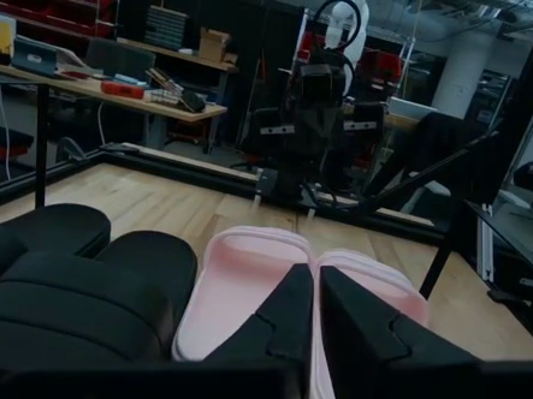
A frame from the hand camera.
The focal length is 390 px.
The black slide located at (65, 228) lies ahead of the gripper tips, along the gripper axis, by 8.0 inches.
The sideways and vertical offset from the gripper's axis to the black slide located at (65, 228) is 7.5 inches left and 2.4 inches down.
